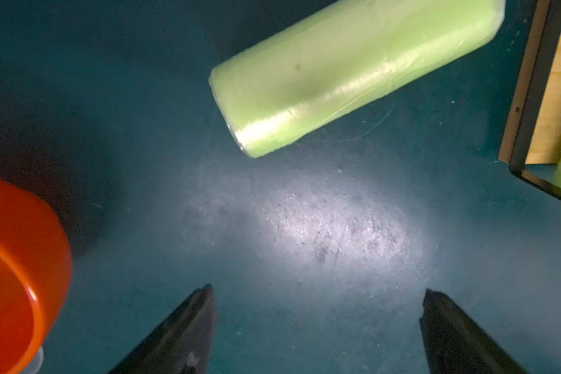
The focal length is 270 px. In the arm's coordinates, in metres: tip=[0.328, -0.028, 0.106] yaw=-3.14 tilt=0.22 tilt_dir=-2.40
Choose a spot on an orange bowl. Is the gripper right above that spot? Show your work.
Orange bowl: pixel (7, 244)
Going straight down, the gripper lands at: (298, 189)
Gap right in the picture: about -0.128 m
Gap up in the picture: about 0.010 m (measured in the arm's xy plane; from this camera angle, the point appears below the landing spot)
Picture right, in the arm's axes = (cos(yaw), sin(yaw)) = (cos(-3.14), sin(-3.14)) = (-1.000, -0.002)
Picture up, in the arm's axes = (-sin(yaw), cos(yaw)) = (0.002, -1.000)
Move = gap right * picture right + gap up * picture up = -0.128 * (-1.000, -0.002) + 0.010 * (0.002, -1.000) = (0.128, -0.010) m
Goal = tip + move = (0.328, -0.028) + (0.128, -0.010) = (0.456, -0.038) m
Length of the move = sqrt(0.128^2 + (-0.010)^2) = 0.128 m
Lined up (within 0.02 m)? 0.128 >= 0.02, so no
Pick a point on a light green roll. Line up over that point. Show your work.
Light green roll: pixel (430, 11)
Going straight down, the gripper lands at: (298, 189)
Gap right in the picture: about 0.057 m
Gap up in the picture: about 0.099 m
Picture right, in the arm's axes = (cos(yaw), sin(yaw)) = (cos(-3.14), sin(-3.14)) = (-1.000, -0.002)
Picture up, in the arm's axes = (-sin(yaw), cos(yaw)) = (0.002, -1.000)
Move = gap right * picture right + gap up * picture up = 0.057 * (-1.000, -0.002) + 0.099 * (0.002, -1.000) = (-0.057, -0.099) m
Goal = tip + move = (0.328, -0.028) + (-0.057, -0.099) = (0.271, -0.127) m
Length of the move = sqrt((-0.057)^2 + (-0.099)^2) = 0.114 m
Lined up already (within 0.02 m)? 0.114 >= 0.02, so no
